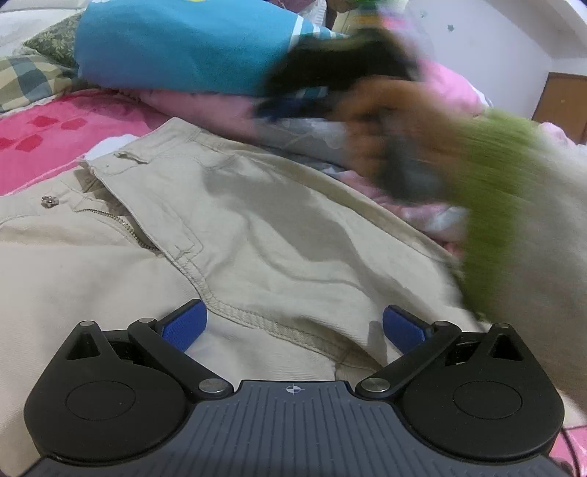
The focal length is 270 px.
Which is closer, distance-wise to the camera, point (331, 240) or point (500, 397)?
point (500, 397)

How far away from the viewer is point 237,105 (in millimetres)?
308

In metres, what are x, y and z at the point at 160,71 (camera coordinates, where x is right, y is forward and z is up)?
(-0.178, 0.282, 0.226)

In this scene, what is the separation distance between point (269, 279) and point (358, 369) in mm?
73

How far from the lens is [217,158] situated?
0.925 feet

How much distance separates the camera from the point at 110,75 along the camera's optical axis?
0.964 ft

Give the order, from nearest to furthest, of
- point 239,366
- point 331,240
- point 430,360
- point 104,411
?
point 104,411 < point 430,360 < point 239,366 < point 331,240

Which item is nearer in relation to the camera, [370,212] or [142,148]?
[142,148]

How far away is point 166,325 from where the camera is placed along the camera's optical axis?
9.5 centimetres

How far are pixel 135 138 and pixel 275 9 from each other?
0.255 metres

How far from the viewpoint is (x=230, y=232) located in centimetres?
19.0

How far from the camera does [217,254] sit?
6.51 inches

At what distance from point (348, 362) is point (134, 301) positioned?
110 millimetres

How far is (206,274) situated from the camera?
0.487 ft

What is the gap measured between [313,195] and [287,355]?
20.3 cm

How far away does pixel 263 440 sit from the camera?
43 mm

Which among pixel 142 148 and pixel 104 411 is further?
pixel 142 148

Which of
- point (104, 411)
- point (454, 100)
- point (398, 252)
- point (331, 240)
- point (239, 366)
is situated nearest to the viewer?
point (104, 411)

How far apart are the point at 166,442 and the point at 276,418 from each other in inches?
0.95

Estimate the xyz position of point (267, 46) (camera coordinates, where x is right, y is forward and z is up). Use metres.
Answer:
(-0.032, 0.263, 0.228)

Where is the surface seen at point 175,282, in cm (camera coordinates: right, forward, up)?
(-6.3, 13.6, -2.1)

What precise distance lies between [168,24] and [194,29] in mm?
40

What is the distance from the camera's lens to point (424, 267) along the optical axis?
0.869 ft
